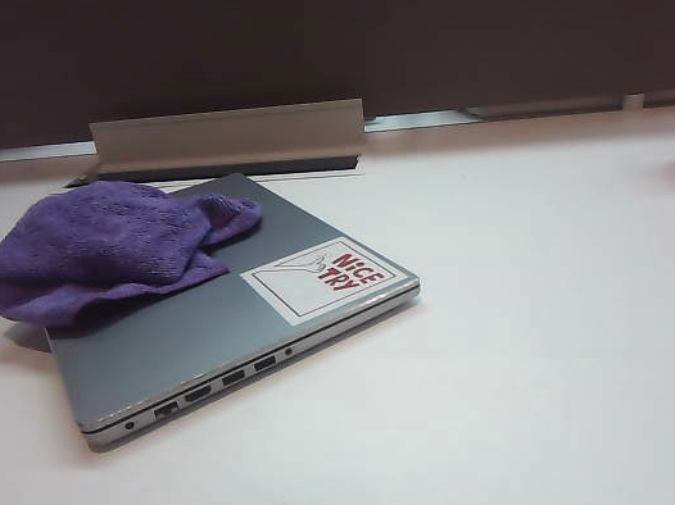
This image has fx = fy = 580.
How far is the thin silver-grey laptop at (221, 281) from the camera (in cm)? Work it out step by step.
Real span ≈ 22.9 cm
Edges: (59, 363), (333, 226)
Span in pixels = √((333 − 59)² + (363 − 226)²) = 306 px
Depth = focal length × real span ÷ span in pixels = 580 × 22.9 ÷ 306 = 43.4 cm
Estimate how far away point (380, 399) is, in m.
0.329
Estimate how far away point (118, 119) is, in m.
0.809
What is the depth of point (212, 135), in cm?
77.1
